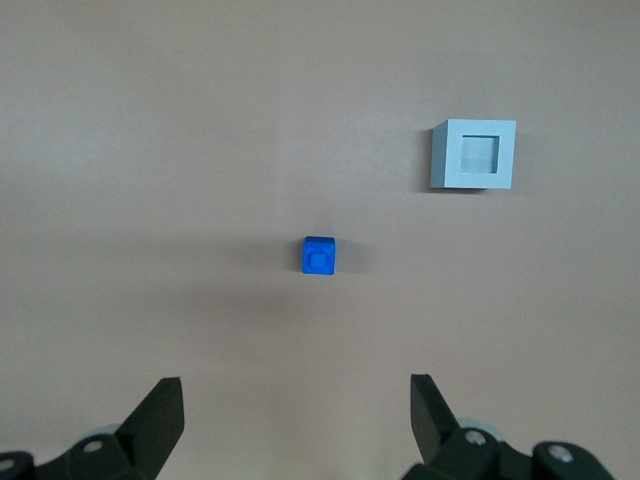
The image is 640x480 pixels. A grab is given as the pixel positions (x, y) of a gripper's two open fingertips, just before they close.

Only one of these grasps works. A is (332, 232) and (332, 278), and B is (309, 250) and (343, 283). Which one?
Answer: A

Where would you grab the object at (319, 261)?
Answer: [[297, 255], [341, 256]]

